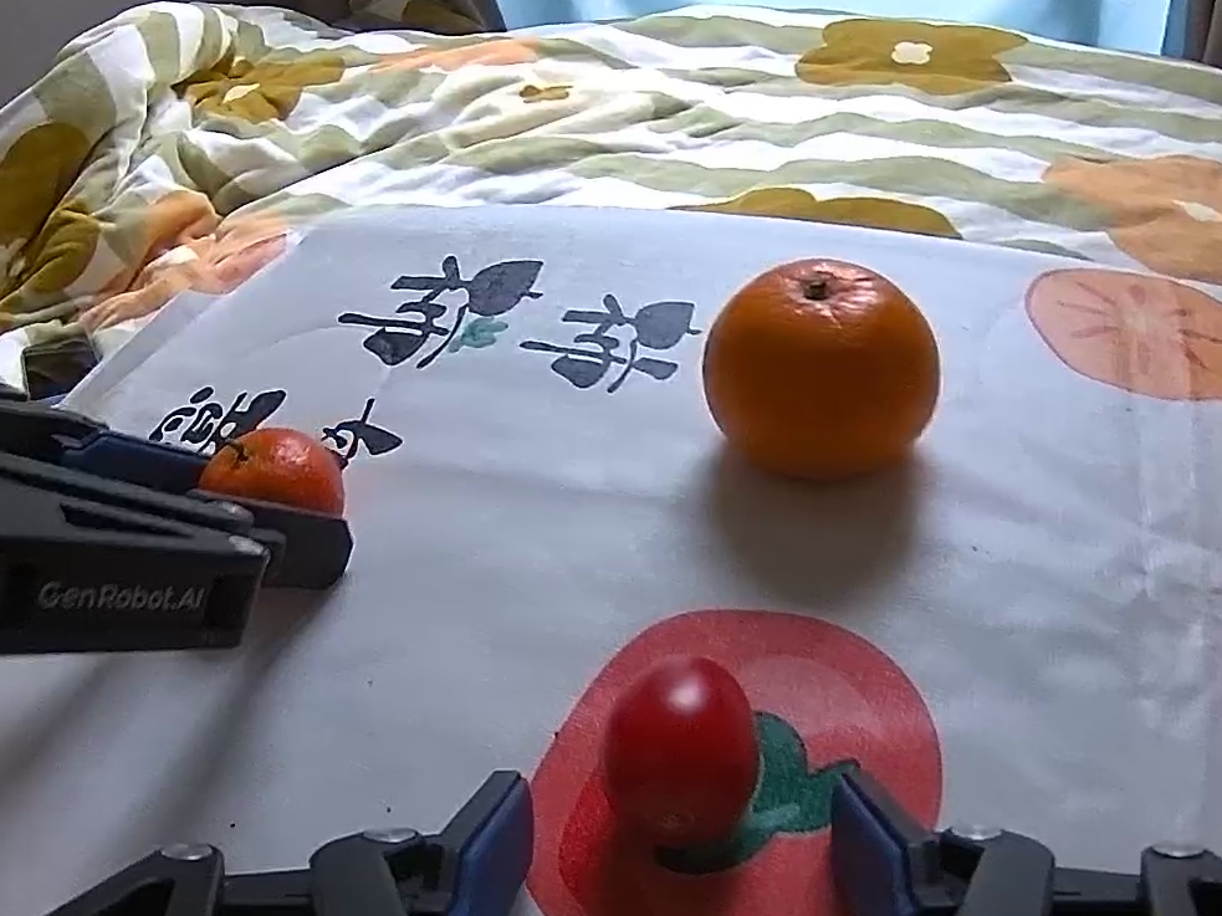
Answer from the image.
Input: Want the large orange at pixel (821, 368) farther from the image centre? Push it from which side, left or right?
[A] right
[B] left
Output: B
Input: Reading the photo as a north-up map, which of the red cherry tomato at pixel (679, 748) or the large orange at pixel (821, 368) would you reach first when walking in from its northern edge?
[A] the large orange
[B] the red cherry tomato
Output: A
